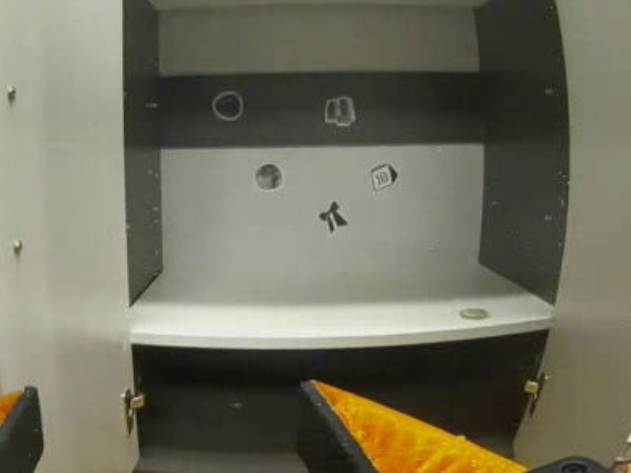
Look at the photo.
The cabinet seen at x=332, y=65 is at a depth of 68.2 cm.
The distance separating the spot at pixel x=296, y=60 and the spot at pixel x=549, y=282 is roughly 46.3 cm.
The straight-line distance between the cabinet seen at x=332, y=65 and the spot at pixel x=195, y=155 is 24.0 cm.
Along the camera's viewing axis, the spot at pixel x=296, y=60 is 67.3 cm out.
Taking depth into account, the spot at pixel x=105, y=216 and the spot at pixel x=498, y=177 are 52.7 cm apart.
